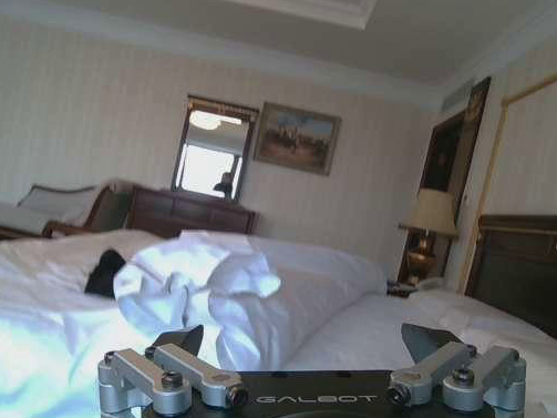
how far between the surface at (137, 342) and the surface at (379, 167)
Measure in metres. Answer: roughly 3.856 metres
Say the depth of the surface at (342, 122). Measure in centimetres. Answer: Roughly 443.5 centimetres from the viewpoint.
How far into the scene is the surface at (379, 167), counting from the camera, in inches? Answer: About 174.3 inches from the camera.
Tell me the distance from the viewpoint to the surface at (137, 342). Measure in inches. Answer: The camera is 33.8 inches from the surface at (137, 342).
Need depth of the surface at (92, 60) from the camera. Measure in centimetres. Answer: 447.2 centimetres, roughly.
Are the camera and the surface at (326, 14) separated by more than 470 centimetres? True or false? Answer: False.
